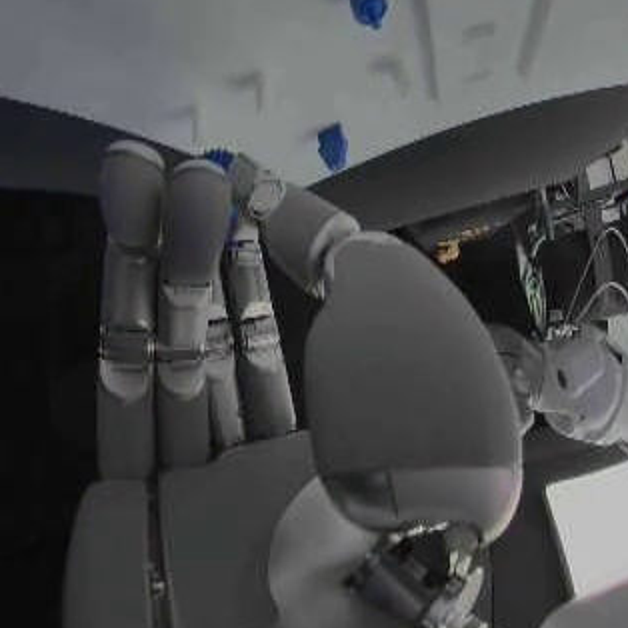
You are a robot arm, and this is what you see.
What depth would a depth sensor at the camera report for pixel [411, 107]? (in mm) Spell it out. one hundred sixty millimetres
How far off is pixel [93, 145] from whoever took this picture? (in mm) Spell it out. one hundred twenty-one millimetres
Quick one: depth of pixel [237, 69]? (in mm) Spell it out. one hundred four millimetres
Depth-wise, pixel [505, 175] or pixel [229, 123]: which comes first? pixel [229, 123]
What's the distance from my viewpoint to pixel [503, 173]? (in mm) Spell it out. three hundred thirty-six millimetres
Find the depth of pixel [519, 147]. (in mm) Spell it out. two hundred forty-eight millimetres
